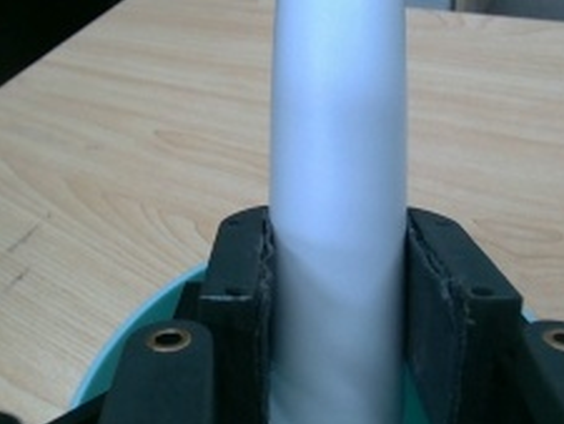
| the rod near [339, 144] depth from viewpoint | 3.4 in |
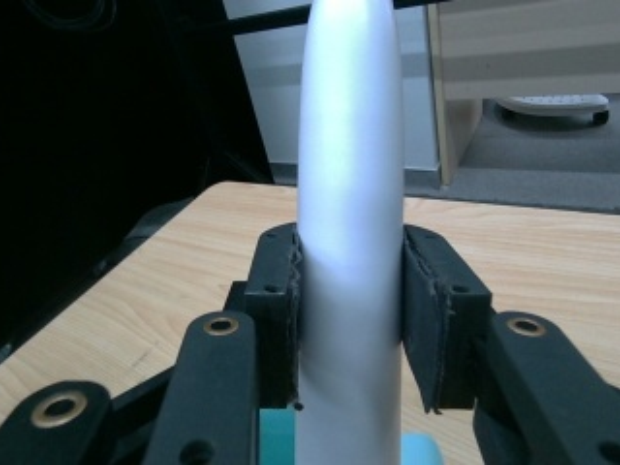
| pixel [14, 171] depth from viewpoint | 34.9 in |
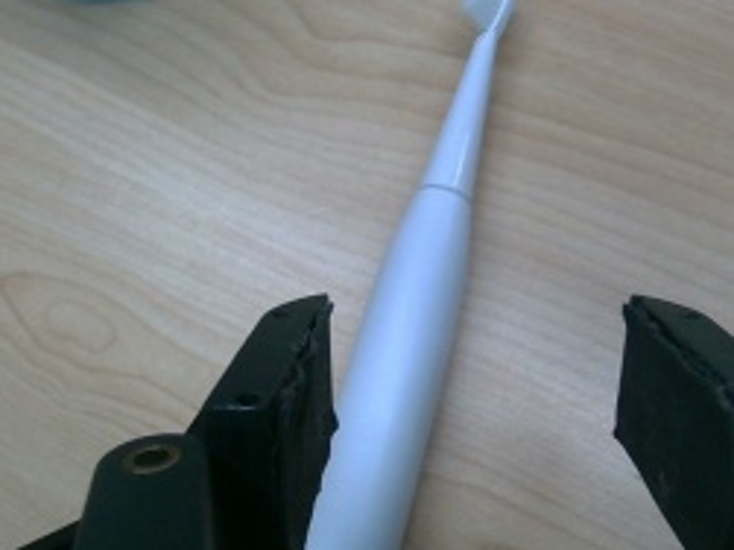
| the white toothbrush near [425, 270] depth from viewpoint | 6.4 in |
